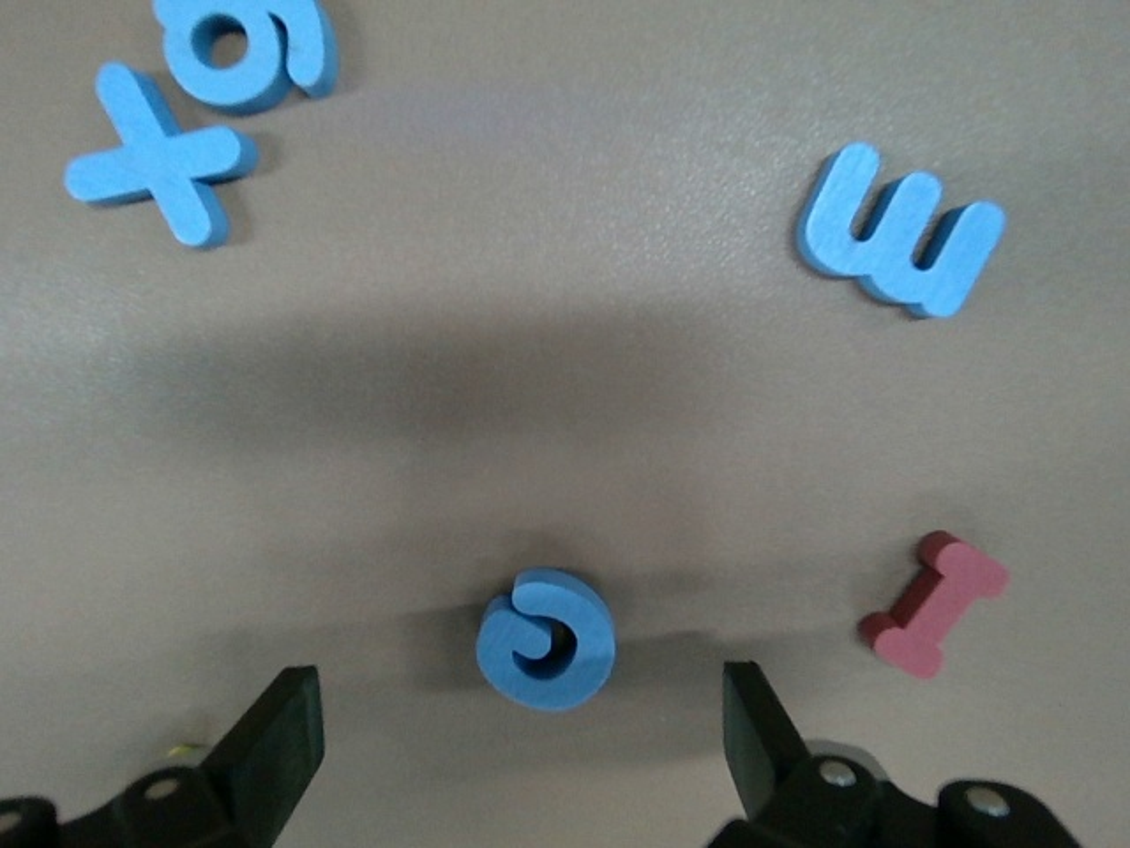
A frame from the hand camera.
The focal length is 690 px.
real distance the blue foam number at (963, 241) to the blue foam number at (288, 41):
0.144 m.
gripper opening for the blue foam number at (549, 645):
0.033 m.
